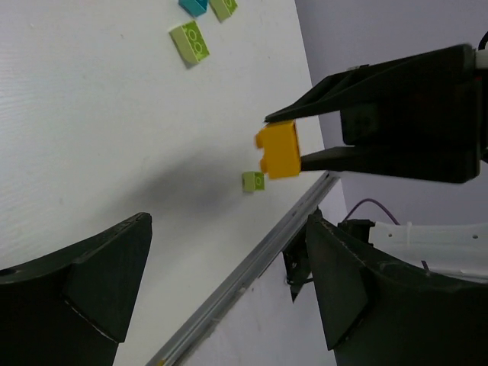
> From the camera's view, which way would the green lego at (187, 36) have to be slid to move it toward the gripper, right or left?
right
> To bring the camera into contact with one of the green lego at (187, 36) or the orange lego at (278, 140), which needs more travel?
the green lego
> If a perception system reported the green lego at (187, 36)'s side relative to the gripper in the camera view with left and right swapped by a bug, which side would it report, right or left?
right
